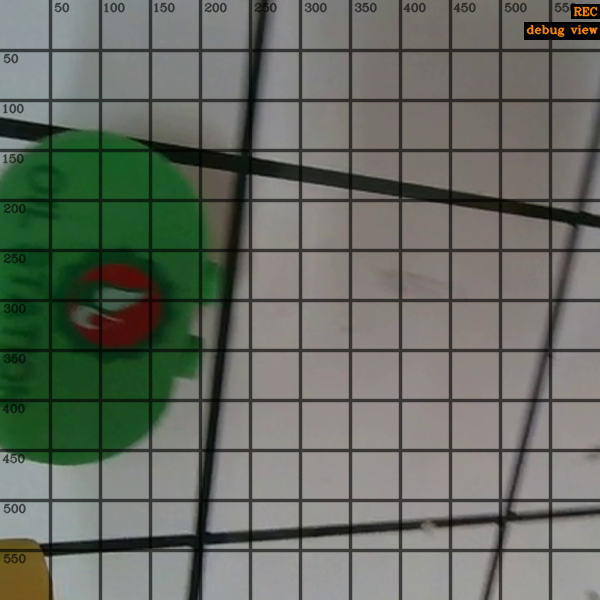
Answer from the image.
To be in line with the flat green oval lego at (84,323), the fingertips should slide 5.3cm left.
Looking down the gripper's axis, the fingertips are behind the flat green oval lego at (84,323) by 4.0cm.
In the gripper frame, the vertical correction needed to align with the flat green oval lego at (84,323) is 2.1cm up.
